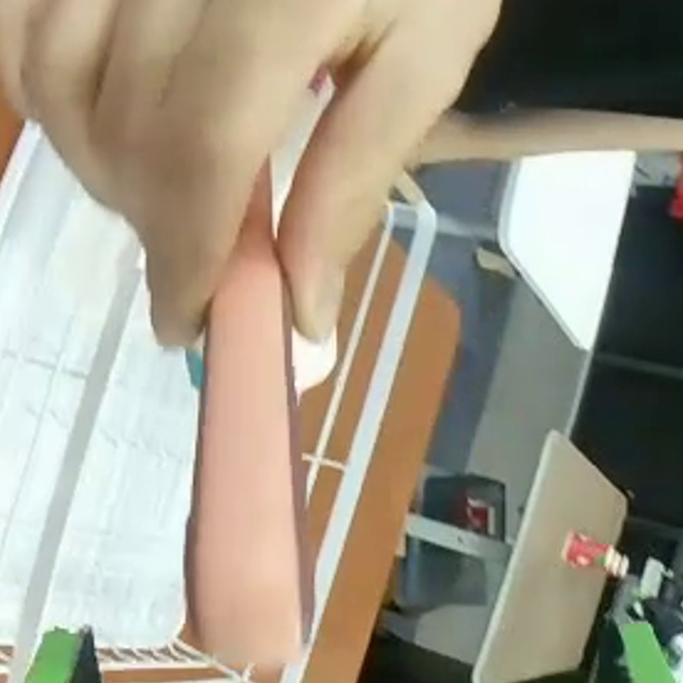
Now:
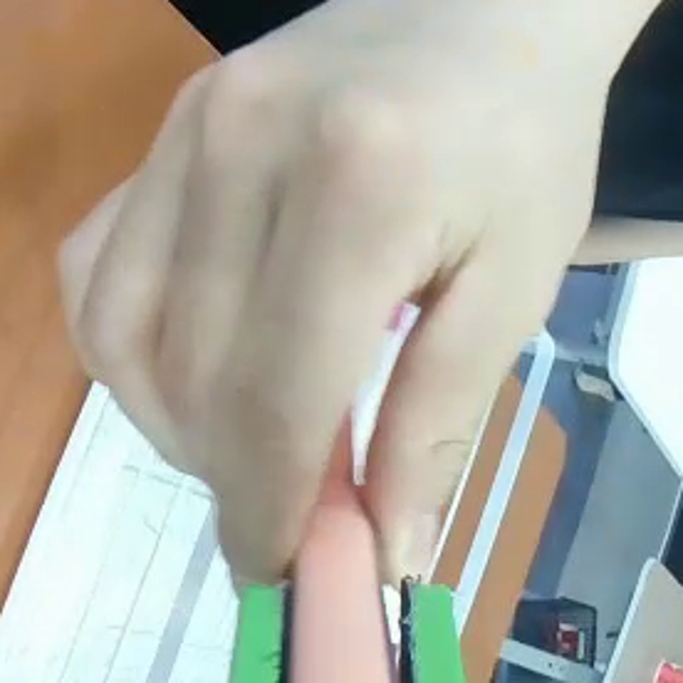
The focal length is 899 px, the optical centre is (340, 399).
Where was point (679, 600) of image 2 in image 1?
[585, 472]
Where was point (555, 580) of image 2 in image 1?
[462, 458]
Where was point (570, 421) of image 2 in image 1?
[467, 296]
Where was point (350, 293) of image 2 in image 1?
moved
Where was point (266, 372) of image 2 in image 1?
moved
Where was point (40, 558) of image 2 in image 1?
out of view
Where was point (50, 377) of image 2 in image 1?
out of view
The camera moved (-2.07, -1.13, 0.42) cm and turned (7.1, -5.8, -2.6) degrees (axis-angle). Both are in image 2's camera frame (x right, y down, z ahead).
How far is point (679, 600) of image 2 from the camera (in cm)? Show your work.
In image 1: (585, 472)
Lens distortion: too large to triangulate
Depth by eye ~ 216.6 cm
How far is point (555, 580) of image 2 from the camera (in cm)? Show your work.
In image 1: (462, 458)
Lens distortion: small
Corrected for the turn = (462, 458) rotated by (-7.1, 5.8, 2.6) degrees = (554, 582)
Shift in y = 582 - 580 = 2 px, too small to triangulate
Depth by eye ~ 349.7 cm
